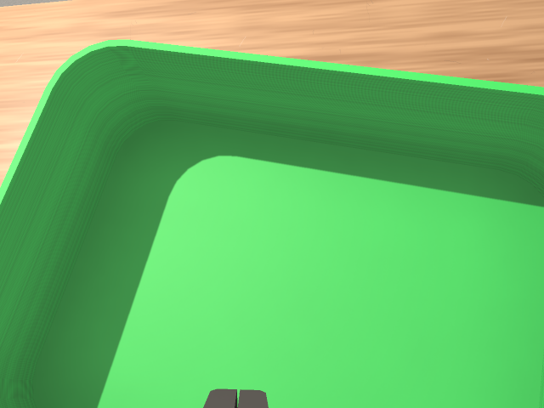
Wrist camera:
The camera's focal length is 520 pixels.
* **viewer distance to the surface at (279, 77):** 23.6 cm
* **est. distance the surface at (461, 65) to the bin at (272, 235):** 14.5 cm
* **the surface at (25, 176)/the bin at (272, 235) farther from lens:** the bin at (272, 235)
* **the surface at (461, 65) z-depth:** 29.3 cm
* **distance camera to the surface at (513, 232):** 25.2 cm
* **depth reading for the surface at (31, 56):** 34.9 cm
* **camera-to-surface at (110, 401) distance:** 25.4 cm
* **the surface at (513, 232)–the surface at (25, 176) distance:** 23.3 cm
